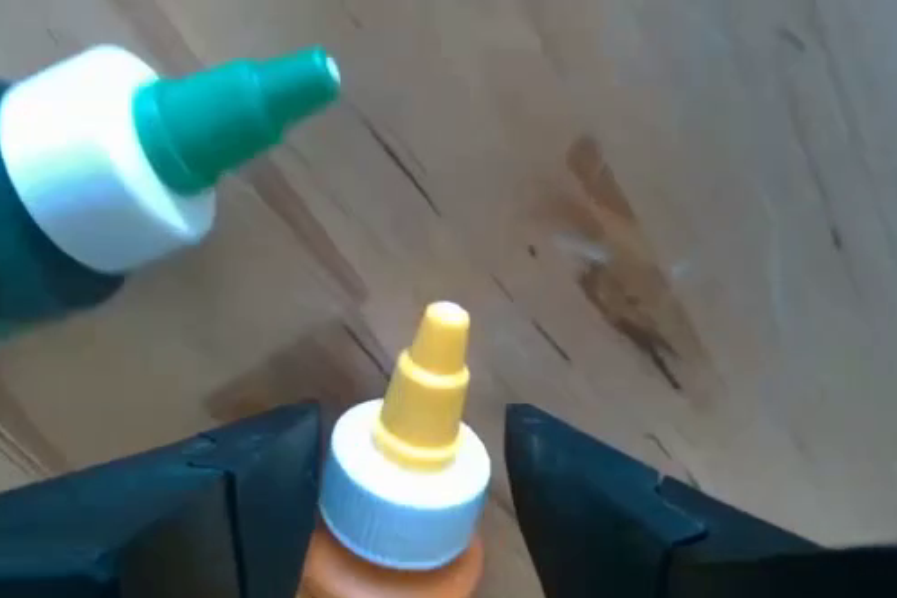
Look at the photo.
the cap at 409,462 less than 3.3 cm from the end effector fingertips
Yes
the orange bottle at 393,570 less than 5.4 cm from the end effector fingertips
Yes
